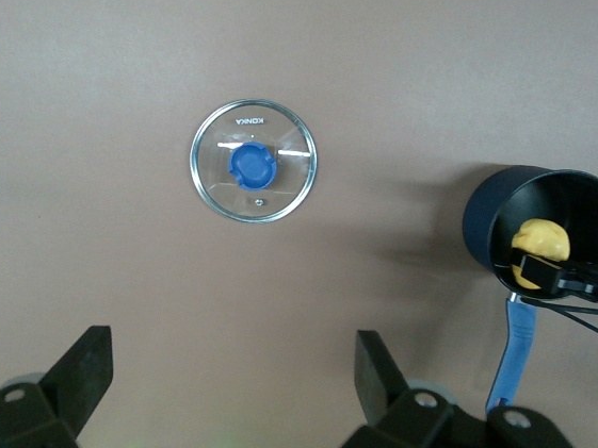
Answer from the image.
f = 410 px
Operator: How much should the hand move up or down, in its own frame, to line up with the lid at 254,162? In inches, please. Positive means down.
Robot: -2.9
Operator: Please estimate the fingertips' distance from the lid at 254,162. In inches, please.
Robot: 14.7
